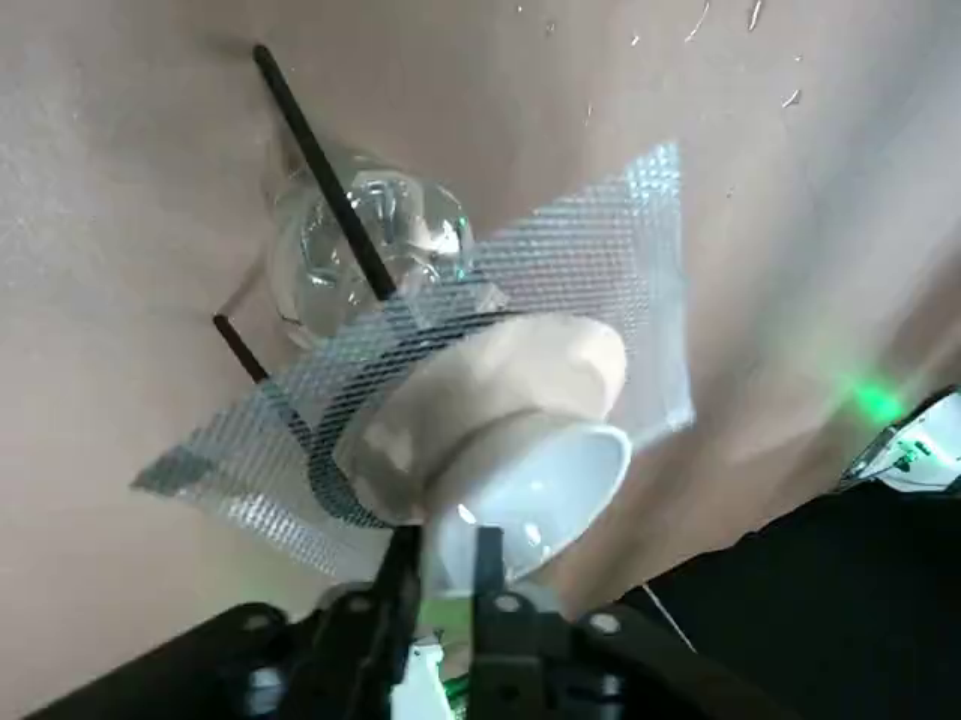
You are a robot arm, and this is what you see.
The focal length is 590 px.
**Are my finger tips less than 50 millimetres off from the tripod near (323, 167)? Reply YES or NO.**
NO.

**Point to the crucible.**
(548, 473)

